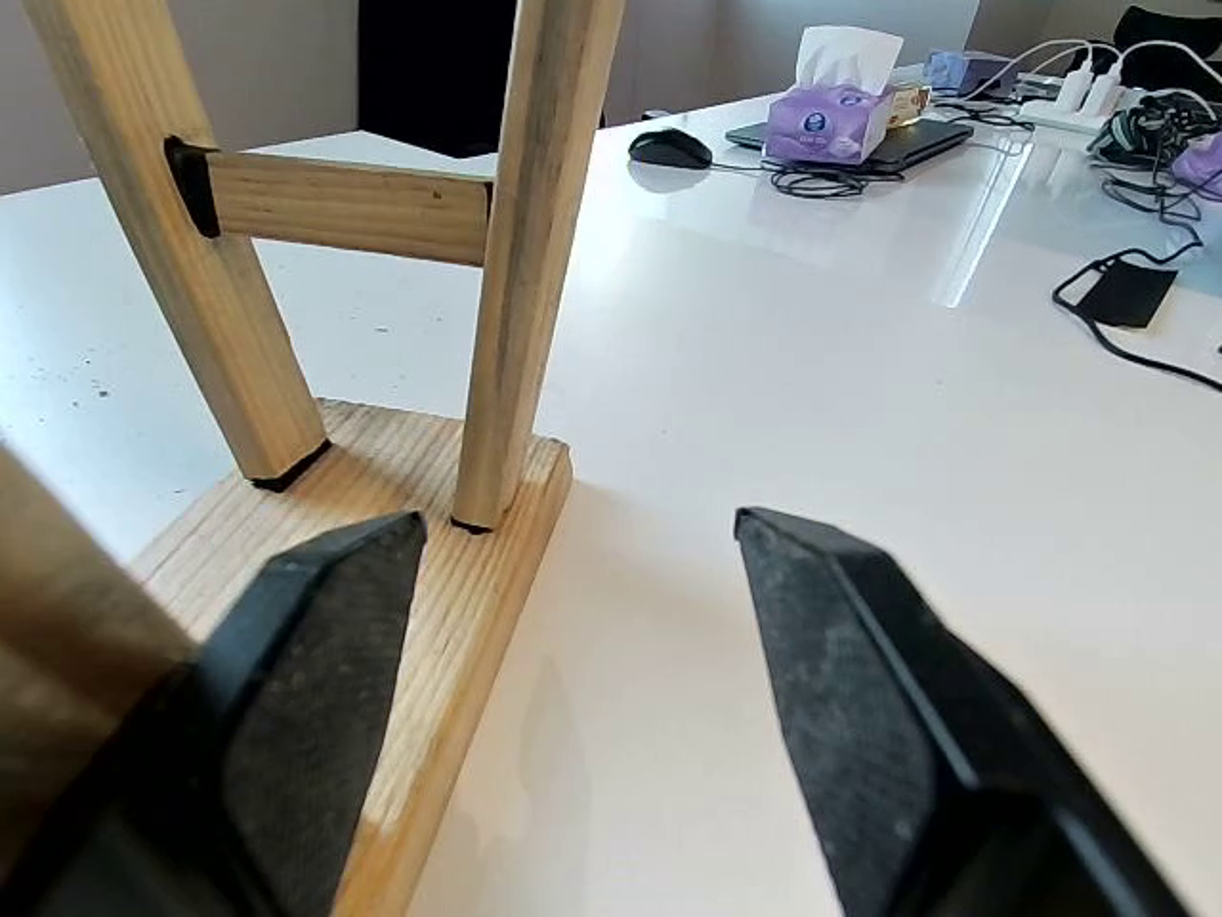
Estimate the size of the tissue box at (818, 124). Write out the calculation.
Actual span ≈ 13.7 cm
Edges: (769, 122), (887, 127)
Span in pixels = √((887 - 769)² + (127 - 122)²) = 118 px
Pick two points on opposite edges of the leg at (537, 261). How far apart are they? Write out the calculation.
Actual span ≈ 2.2 cm
Edges: (488, 252), (567, 267)
Span in pixels = √((567 - 488)² + (267 - 252)²) = 80 px
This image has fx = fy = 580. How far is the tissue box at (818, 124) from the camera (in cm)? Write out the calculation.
Distance from the camera = focal length × actual span / span in pixels = 580 × 13.7 / 118 = 67.3 cm
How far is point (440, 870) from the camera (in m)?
0.143
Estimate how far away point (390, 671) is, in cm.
8.8
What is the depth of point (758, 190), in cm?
61.2
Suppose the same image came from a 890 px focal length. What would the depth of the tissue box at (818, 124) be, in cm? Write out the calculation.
Distance from the camera = focal length × actual span / span in pixels = 890 × 13.7 / 118 = 103.3 cm
